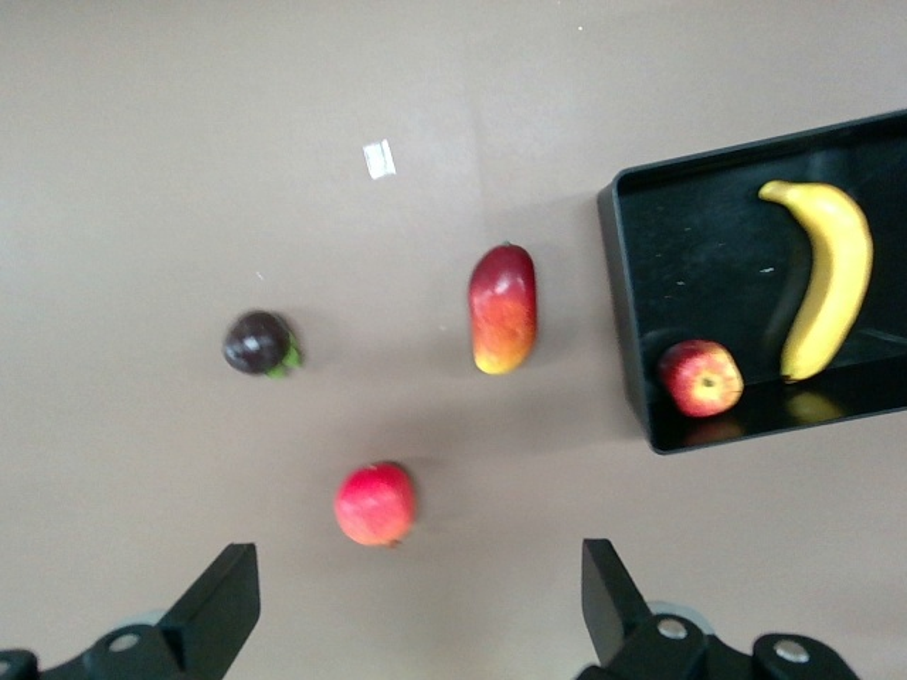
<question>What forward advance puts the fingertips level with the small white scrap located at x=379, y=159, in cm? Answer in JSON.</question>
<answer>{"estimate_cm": 37.0}</answer>
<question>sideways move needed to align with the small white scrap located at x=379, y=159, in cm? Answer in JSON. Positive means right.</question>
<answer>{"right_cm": -6.4}</answer>
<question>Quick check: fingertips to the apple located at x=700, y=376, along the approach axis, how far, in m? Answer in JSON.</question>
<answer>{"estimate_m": 0.333}</answer>
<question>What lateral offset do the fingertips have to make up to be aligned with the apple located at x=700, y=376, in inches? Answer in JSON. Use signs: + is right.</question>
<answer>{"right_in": 9.0}</answer>
